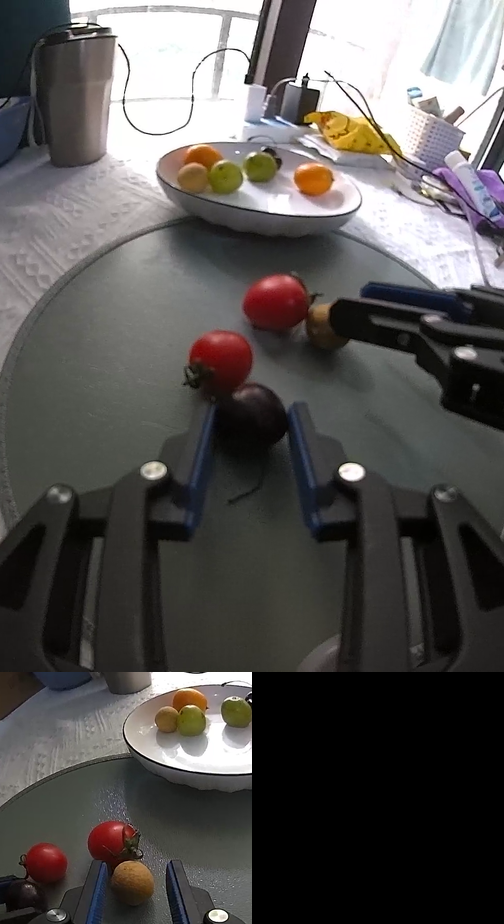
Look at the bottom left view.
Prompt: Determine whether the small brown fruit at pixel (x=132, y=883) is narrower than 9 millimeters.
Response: No.

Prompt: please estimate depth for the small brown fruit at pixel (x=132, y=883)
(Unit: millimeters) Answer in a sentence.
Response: That's 130 millimeters.

